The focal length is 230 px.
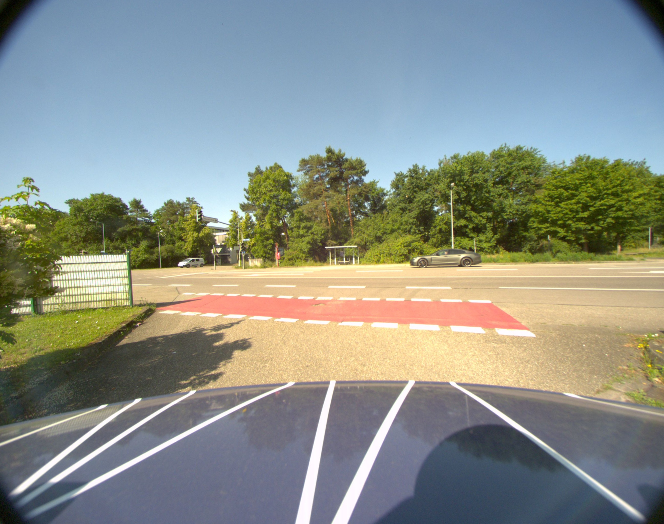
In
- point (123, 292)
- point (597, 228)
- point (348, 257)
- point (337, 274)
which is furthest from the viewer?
point (348, 257)

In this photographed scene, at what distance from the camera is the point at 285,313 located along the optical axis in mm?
6356

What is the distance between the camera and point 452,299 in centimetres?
689

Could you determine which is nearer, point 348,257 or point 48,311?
point 48,311

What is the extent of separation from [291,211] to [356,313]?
3297 cm

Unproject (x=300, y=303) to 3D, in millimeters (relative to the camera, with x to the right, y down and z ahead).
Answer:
(-1033, 1242, 7411)

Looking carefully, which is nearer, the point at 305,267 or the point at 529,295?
the point at 529,295

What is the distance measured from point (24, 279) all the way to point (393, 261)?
2786 cm

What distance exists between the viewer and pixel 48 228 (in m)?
2.99

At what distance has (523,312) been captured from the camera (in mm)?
5531

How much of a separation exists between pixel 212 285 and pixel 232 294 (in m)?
3.84

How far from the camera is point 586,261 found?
58.7 feet

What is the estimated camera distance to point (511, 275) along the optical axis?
1105 centimetres

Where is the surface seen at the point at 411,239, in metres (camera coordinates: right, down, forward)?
(9.36, -3.06, 28.02)

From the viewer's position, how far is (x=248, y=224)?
46.9 m

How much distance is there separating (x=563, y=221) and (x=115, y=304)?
31.1 metres

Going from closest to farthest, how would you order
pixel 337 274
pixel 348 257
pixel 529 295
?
pixel 529 295
pixel 337 274
pixel 348 257

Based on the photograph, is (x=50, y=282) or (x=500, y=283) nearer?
(x=50, y=282)

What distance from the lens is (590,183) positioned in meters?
20.9

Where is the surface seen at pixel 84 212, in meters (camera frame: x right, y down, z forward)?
(-49.42, -10.44, 46.41)

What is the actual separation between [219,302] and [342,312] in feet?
14.7

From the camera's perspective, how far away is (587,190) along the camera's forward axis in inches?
805

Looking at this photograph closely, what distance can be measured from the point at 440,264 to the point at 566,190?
16.4 meters
